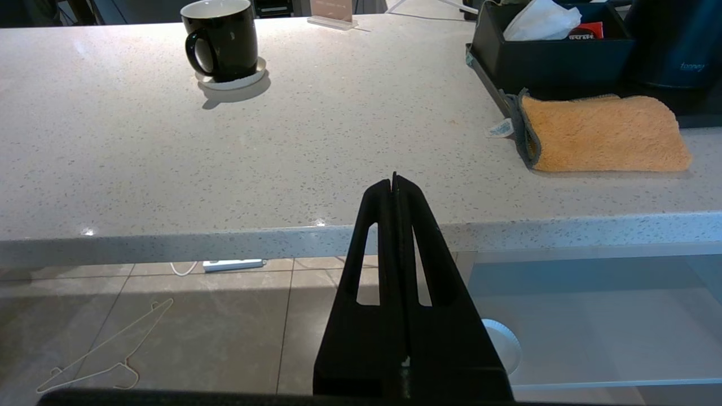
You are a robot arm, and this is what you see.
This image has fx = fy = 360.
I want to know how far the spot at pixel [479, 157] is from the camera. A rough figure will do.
37 centimetres, roughly.

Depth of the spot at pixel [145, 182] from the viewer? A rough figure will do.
Roughly 36 centimetres.

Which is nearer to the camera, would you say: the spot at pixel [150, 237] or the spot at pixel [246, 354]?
The spot at pixel [150, 237] is closer to the camera.

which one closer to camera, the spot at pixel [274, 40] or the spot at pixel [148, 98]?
The spot at pixel [148, 98] sits closer.

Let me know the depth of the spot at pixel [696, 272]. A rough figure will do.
I'd say 70 centimetres.

